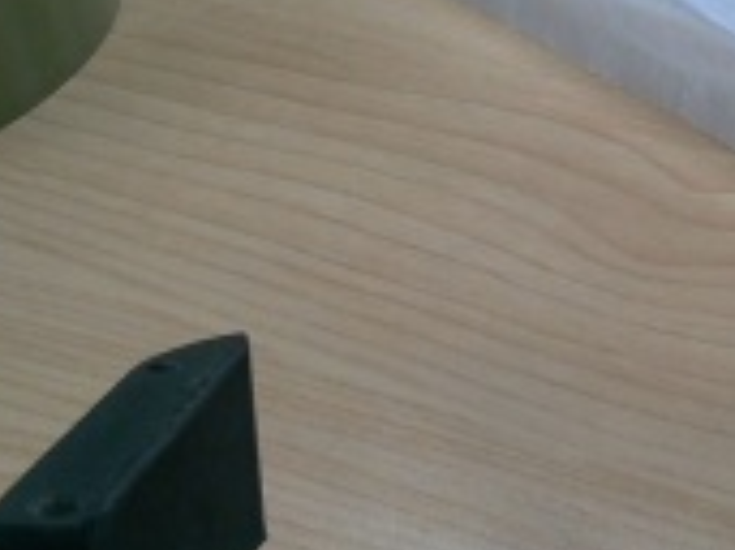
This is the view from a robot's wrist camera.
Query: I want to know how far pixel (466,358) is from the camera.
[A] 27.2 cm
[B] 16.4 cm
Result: [B]
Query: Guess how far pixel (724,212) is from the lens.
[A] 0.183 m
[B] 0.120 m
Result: [A]
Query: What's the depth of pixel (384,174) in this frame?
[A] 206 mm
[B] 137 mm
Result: [A]
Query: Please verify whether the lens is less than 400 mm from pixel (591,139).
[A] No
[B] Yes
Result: [B]
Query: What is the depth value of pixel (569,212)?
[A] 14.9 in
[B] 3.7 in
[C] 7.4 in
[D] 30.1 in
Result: [C]
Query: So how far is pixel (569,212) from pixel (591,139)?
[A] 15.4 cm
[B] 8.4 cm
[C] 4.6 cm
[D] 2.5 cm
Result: [D]
